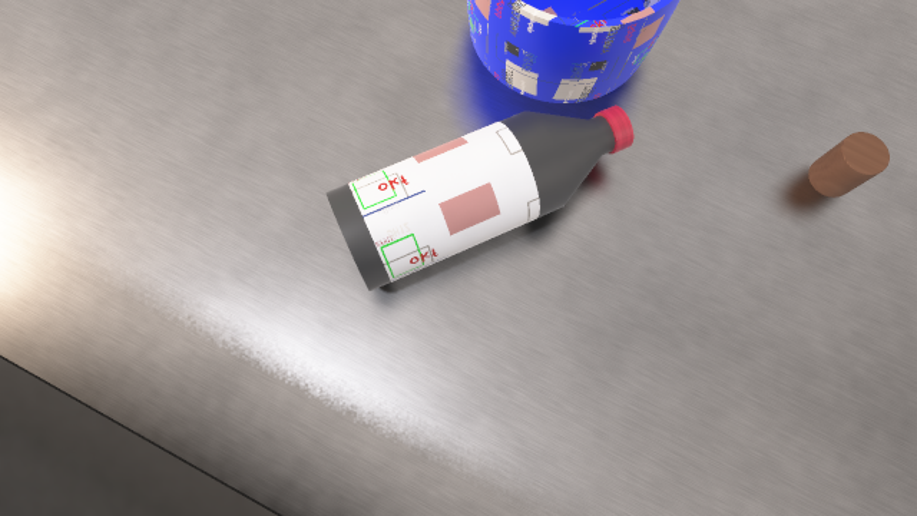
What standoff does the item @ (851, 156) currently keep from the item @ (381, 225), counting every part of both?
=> approx. 13.9 centimetres
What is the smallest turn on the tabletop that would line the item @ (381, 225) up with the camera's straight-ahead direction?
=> approx. 64 deg
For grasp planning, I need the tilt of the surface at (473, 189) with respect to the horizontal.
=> approx. 21 deg
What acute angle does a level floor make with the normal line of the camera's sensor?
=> approx. 73 deg
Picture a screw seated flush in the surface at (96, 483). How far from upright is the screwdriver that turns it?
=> approx. 90 deg
